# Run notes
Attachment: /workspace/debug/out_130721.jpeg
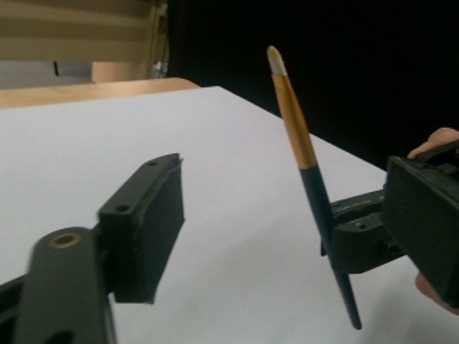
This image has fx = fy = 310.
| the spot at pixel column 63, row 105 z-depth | 40.6 cm |
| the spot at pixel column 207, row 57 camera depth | 140.1 cm |
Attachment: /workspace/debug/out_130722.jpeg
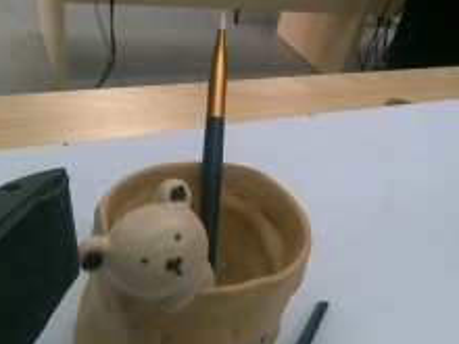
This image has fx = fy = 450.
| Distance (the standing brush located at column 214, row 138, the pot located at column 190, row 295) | 6.9 cm |
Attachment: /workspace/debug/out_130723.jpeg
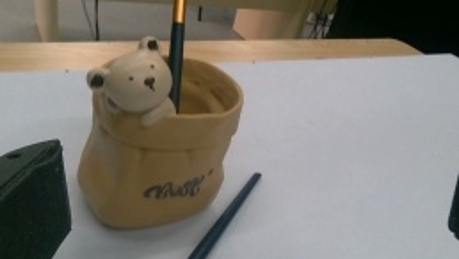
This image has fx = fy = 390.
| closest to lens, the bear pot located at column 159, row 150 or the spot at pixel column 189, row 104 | The bear pot located at column 159, row 150 |
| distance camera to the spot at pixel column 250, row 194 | 26.1 cm |
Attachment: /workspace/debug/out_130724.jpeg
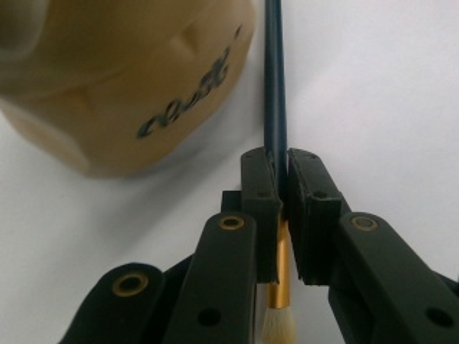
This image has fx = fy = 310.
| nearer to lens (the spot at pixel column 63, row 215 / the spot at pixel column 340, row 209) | The spot at pixel column 340, row 209 |
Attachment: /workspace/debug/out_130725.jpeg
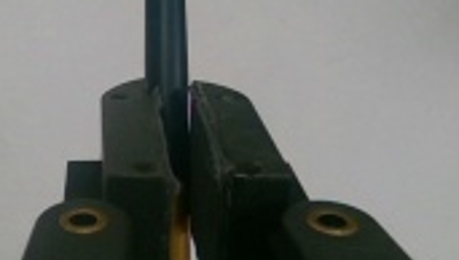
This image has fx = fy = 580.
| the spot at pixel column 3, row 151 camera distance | 20.6 cm |
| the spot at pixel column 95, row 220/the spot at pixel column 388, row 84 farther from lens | The spot at pixel column 388, row 84 |
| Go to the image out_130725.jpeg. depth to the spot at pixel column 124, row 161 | 7.7 cm |
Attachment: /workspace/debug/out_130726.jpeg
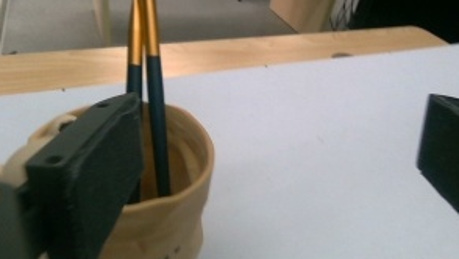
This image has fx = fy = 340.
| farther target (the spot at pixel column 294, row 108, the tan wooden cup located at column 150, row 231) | The spot at pixel column 294, row 108 |
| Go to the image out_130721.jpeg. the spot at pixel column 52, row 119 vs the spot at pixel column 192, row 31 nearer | The spot at pixel column 52, row 119 |
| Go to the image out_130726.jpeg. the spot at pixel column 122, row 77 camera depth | 34.8 cm |
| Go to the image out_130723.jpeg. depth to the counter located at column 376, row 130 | 37.6 cm |
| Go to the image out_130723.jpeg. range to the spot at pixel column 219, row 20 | 256.8 cm |
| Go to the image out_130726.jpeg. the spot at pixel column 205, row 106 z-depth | 30.1 cm |
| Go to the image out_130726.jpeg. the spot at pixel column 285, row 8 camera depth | 216.3 cm |
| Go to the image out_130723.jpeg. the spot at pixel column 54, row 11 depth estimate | 148.3 cm |
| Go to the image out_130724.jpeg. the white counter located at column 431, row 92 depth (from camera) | 11.9 cm |
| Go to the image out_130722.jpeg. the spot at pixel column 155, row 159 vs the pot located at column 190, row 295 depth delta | 17.5 cm |
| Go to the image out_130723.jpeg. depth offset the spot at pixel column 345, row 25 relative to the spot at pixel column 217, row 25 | -91.3 cm |
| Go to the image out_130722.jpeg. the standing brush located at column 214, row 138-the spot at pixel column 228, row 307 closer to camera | The spot at pixel column 228, row 307 |
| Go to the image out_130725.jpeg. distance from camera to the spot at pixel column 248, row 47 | 29.2 cm |
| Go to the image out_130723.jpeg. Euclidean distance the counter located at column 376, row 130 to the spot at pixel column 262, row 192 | 16.8 cm |
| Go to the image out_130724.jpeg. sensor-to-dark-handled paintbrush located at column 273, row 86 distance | 11.3 cm |
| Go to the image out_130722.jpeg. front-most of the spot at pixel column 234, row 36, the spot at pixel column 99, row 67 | The spot at pixel column 99, row 67 |
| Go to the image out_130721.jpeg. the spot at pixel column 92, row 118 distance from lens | 39.6 cm |
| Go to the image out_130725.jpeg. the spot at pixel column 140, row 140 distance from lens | 8.2 cm |
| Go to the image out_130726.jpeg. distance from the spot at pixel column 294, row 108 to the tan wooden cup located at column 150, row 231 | 21.3 cm |
